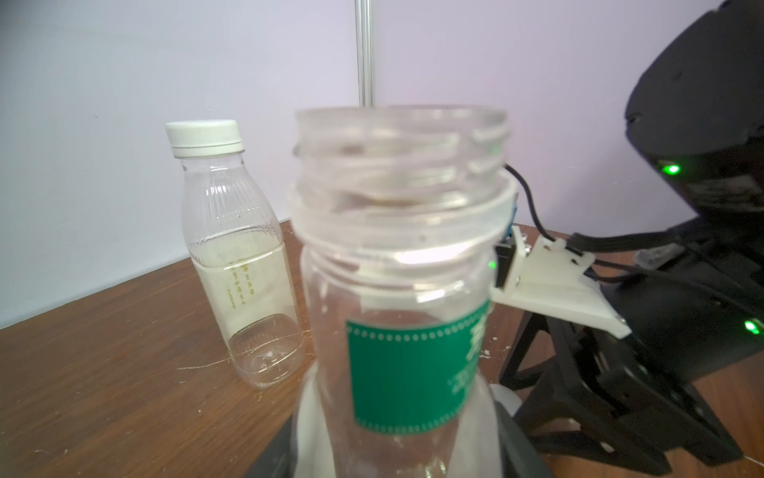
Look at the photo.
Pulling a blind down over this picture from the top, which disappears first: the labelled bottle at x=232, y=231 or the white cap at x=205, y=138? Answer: the white cap
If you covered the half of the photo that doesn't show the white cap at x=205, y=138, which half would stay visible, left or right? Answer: left
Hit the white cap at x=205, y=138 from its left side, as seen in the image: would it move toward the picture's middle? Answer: yes
